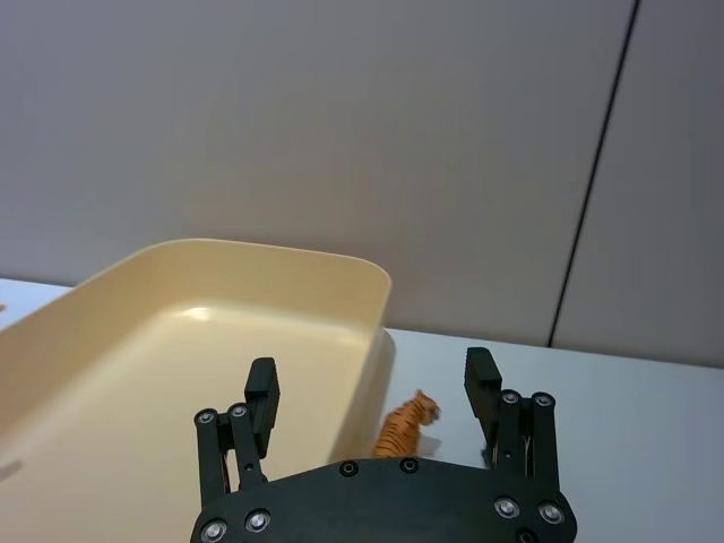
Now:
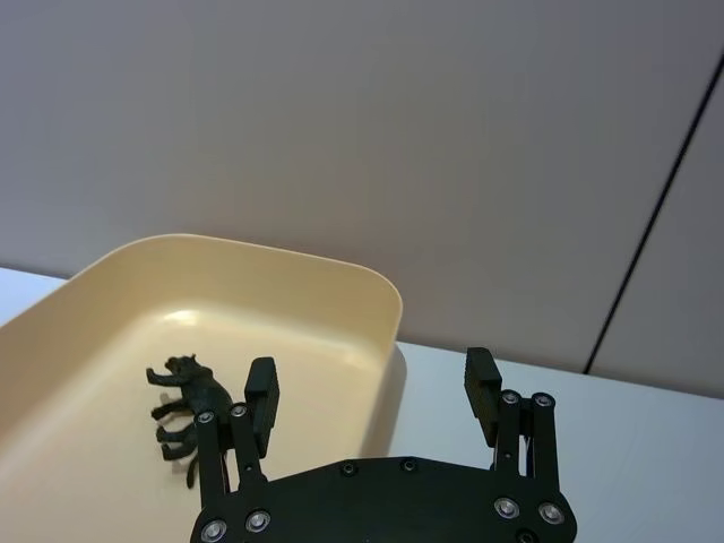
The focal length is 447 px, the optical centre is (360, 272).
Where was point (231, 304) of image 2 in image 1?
[237, 302]
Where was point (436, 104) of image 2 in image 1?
[409, 118]
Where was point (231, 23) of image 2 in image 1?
[249, 59]
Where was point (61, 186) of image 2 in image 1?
[90, 201]
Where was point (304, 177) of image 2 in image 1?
[304, 182]
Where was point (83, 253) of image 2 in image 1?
[101, 264]
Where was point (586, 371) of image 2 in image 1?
[549, 344]
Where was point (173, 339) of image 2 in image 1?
[186, 331]
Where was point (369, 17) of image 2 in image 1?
[356, 53]
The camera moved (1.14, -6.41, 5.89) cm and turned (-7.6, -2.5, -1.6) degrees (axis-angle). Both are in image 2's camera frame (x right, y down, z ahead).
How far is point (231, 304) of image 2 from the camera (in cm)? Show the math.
In image 1: (237, 302)
Lens distortion: small
With the camera's turn undone = (237, 302) rotated by (7.6, 2.5, 1.6) degrees = (258, 239)
Disparity in y = 239 - 304 = -65 px
Pixels from centre = 239 - 272 = -33 px
Depth = (focal length * move down - pixels from centre * move ahead) / disparity = (447 * (-6.41) - (-33) * 5.89) / (-65) = (-2865.27 - (-194.37)) / (-65) = -2670.9 / (-65) = 41.1 cm
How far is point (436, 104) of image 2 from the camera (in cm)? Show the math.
In image 1: (409, 118)
Lens distortion: small
With the camera's turn undone = (409, 118) rotated by (7.6, 2.5, 1.6) degrees = (438, 49)
Disparity in y = 49 - 104 = -55 px
Pixels from centre = 49 - 272 = -223 px
Depth = (focal length * move down - pixels from centre * move ahead) / disparity = (447 * (-6.41) - (-223) * 5.89) / (-55) = (-2865.27 - (-1313.47)) / (-55) = -1551.8 / (-55) = 28.2 cm
